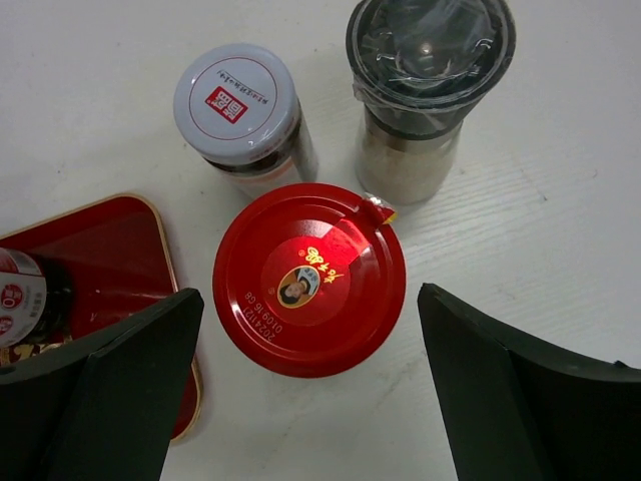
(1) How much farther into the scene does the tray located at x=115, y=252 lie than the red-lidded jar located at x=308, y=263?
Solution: 0.153 m
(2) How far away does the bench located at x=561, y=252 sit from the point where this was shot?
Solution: 0.252 m
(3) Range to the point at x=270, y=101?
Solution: 0.188 m
